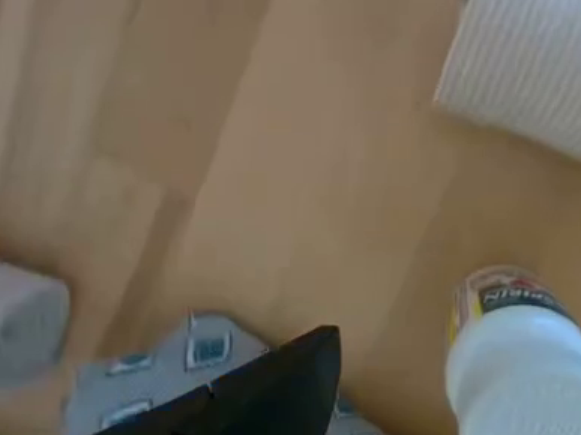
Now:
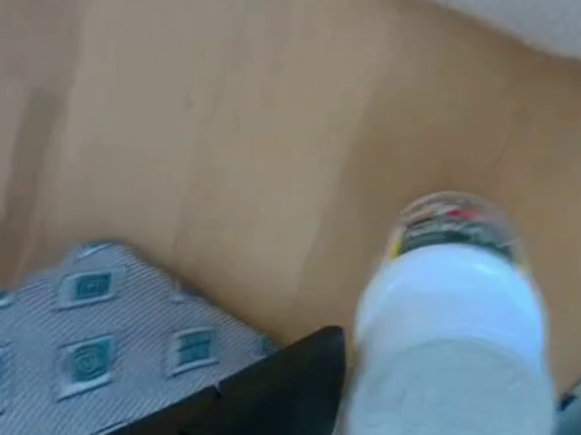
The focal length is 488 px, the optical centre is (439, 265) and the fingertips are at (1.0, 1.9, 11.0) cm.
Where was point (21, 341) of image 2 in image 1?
[160, 395]
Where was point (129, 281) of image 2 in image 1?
[236, 347]
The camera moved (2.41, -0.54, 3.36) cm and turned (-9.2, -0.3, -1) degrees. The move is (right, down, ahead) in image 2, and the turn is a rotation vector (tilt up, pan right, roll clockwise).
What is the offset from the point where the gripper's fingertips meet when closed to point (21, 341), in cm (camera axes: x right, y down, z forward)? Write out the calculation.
Same point in image 1: (160, 395)
Lens distortion: small
With the camera's turn undone = (160, 395) rotated by (9.2, 0.3, 1) degrees = (170, 309)
Parallax in x = 170 − 21 = 149 px
Pixels from centre = 170 − 439 = -269 px
Depth = (focal length × move right − pixels from centre × move ahead) ÷ parallax = (488 × 2.41 − (-269) × 3.36) ÷ 149 = (1176.08 − (-903.84)) ÷ 149 = 2079.92 ÷ 149 = 14.0 cm
Right of the camera ≈ -12.2 cm
Down from the camera ≈ 2.2 cm
Offset = (right, down, depth) − fingertips = (-12.2, 2.2, 14.0) − (1.0, 1.9, 11.0) = (-13.2, 0.3, 3.0) cm
Between the fingers? no
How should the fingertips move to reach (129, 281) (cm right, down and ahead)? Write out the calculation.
Same point in image 1: (236, 347)
Lens distortion: small
With the camera's turn undone = (236, 347) rotated by (9.2, 0.3, 1) degrees = (241, 264)
Parallax in x = 241 − 129 = 112 px
Pixels from centre = 241 − 439 = -198 px
Depth = (focal length × move right − pixels from centre × move ahead) ÷ parallax = (488 × 2.41 − (-198) × 3.36) ÷ 112 = (1176.08 − (-665.28)) ÷ 112 = 1841.36 ÷ 112 = 16.4 cm
Right of the camera = (x − centre x) × depth ÷ focal length = (129 − 439) × 16.4 ÷ 488 = -10.4 cm
Down from the camera = (y − centre y) × depth ÷ focal length = (281 − 265) × 16.4 ÷ 488 = 0.5 cm
Offset = (right, down, depth) − fingertips = (-10.4, 0.5, 16.4) − (1.0, 1.9, 11.0) = (-11.4, -1.4, 5.4) cm
Between the fingers? no
